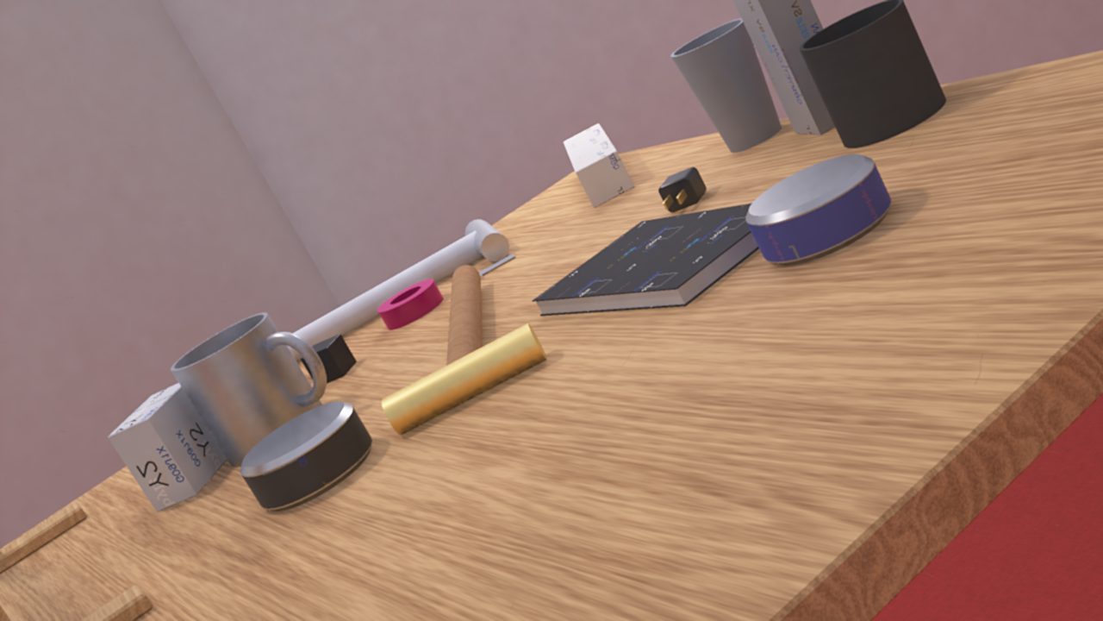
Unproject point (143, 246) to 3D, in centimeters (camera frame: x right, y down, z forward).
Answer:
(-132.4, -20.8, 433.3)

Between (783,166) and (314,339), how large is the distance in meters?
0.481

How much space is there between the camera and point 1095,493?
2.048 meters

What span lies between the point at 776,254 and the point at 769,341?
10.8 cm

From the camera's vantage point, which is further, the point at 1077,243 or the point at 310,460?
the point at 310,460

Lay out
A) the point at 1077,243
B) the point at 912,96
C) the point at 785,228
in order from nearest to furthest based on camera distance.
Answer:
the point at 1077,243 < the point at 785,228 < the point at 912,96

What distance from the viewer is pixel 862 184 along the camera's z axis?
2.586 feet

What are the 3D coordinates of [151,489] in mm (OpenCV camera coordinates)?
(-304, 136, 1013)

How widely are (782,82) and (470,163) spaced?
3.670 meters

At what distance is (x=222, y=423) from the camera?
1.006 meters

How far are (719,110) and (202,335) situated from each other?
139.84 inches

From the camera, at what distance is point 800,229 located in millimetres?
790

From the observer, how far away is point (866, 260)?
2.480ft

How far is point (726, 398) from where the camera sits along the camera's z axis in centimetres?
67.4

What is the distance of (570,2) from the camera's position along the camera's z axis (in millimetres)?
4346

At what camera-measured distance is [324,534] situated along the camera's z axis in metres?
0.787
